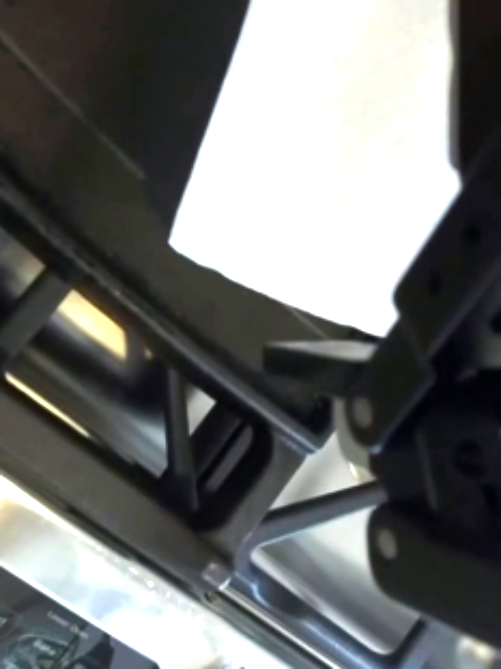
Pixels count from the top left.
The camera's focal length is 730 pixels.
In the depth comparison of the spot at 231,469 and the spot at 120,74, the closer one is the spot at 120,74.
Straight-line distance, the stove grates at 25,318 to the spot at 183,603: 14 centimeters.
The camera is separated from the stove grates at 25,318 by 25 centimeters.
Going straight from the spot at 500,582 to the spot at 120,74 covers 20 centimeters.
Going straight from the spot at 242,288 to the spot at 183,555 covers 10 centimeters.
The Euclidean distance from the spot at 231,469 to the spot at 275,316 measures 8 centimeters.
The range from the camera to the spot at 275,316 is 27 centimeters.
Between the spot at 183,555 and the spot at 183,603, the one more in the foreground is the spot at 183,555.
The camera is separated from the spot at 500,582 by 9 centimeters.
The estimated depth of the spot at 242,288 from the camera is 26 centimeters.
